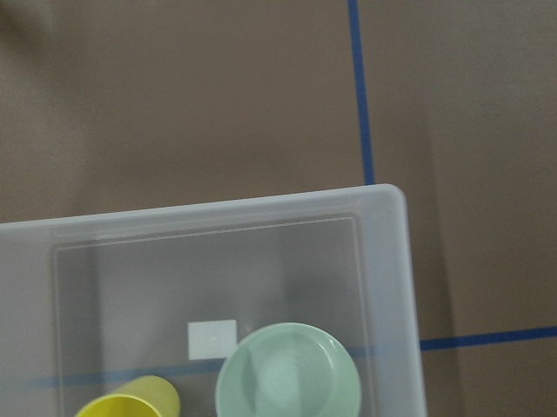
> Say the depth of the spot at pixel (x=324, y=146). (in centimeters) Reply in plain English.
The range from the camera to the spot at pixel (x=324, y=146) is 39.4 cm.
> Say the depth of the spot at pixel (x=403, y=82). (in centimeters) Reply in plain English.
The range from the camera to the spot at pixel (x=403, y=82) is 40.3 cm.
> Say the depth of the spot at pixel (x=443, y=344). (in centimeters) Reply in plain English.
The range from the camera to the spot at pixel (x=443, y=344) is 38.1 cm.
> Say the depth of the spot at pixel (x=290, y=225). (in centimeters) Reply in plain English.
The range from the camera to the spot at pixel (x=290, y=225) is 38.6 cm.
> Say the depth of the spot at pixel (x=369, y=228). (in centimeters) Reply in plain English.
The range from the camera to the spot at pixel (x=369, y=228) is 38.6 cm.
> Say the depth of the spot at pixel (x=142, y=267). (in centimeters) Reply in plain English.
The range from the camera to the spot at pixel (x=142, y=267) is 37.9 cm.
